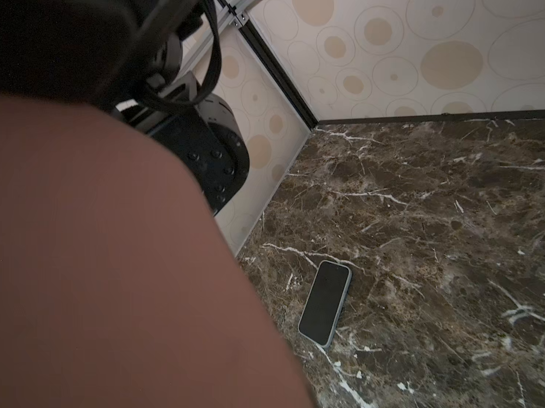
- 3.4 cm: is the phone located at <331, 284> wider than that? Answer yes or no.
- Yes.
